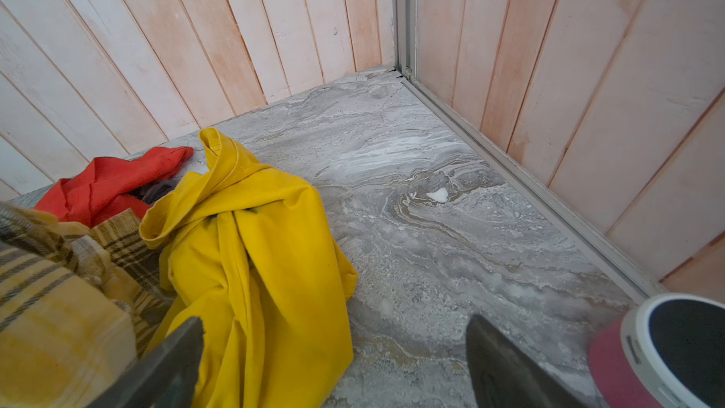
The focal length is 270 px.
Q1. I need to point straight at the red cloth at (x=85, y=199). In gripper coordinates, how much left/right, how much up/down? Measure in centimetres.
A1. left by 27.5 cm and down by 7.0 cm

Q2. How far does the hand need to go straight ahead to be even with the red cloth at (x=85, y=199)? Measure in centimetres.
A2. around 20.1 cm

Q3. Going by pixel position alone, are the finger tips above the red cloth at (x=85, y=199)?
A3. no

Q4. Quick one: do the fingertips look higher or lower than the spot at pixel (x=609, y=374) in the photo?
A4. higher

